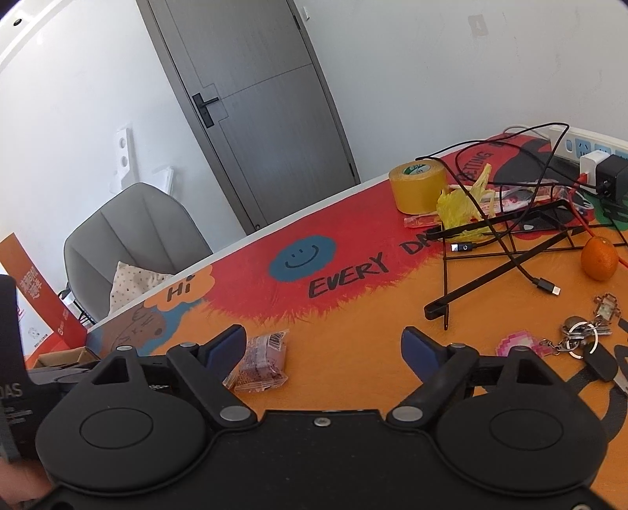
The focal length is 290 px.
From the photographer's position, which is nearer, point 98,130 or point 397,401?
point 397,401

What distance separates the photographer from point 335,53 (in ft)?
4.146

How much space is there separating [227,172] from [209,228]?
1.314 ft

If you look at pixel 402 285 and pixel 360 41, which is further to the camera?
pixel 360 41

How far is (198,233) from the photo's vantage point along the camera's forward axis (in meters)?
0.879

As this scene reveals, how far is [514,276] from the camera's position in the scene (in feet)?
0.773

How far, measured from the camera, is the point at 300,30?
1.398 meters

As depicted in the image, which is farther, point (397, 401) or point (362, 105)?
point (362, 105)

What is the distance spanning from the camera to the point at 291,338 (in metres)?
0.282

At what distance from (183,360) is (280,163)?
73.12 inches

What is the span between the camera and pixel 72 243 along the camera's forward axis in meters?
0.676

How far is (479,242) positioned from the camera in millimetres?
287

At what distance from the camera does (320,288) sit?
327mm

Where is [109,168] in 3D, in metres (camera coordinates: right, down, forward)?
(-1.362, -0.579, 1.445)

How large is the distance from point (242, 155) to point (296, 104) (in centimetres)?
47.1

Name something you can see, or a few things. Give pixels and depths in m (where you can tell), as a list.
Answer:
- power strip (585, 147)
- reddish packet (263, 363): 0.235 m

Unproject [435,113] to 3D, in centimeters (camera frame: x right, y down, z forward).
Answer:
(37.3, -47.8, 83.0)

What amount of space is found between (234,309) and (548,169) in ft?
1.633
